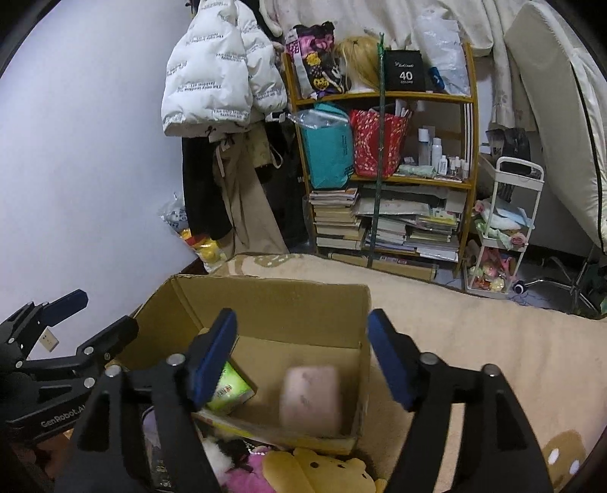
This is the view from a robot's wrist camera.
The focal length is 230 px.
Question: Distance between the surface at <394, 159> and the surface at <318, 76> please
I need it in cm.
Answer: 41.9

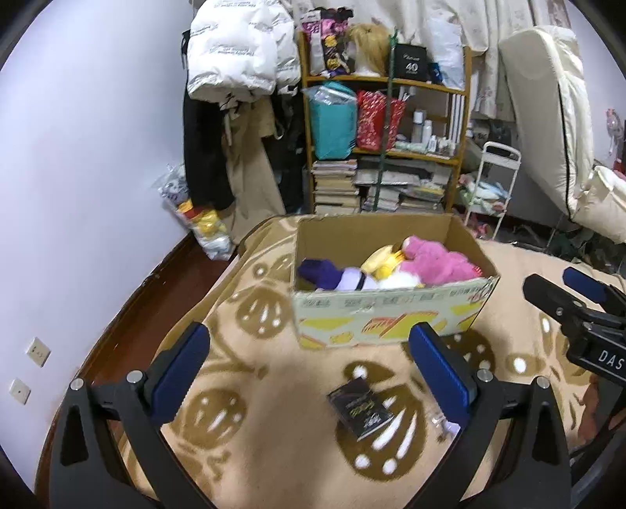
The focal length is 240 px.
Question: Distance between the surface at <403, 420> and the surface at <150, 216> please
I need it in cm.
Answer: 109.4

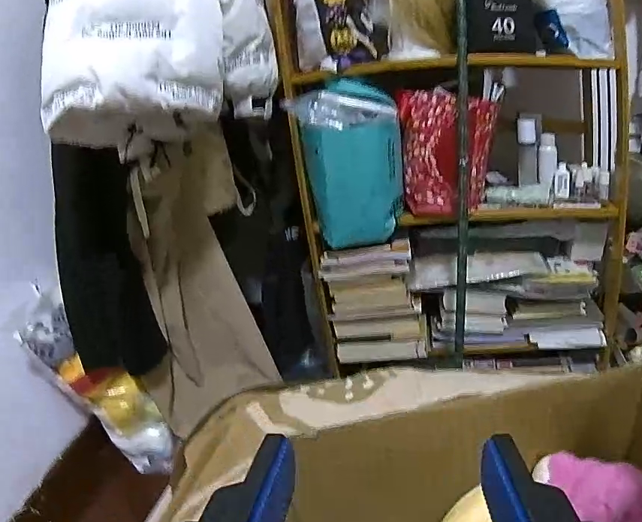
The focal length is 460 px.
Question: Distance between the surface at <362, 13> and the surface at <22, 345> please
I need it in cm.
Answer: 94.7

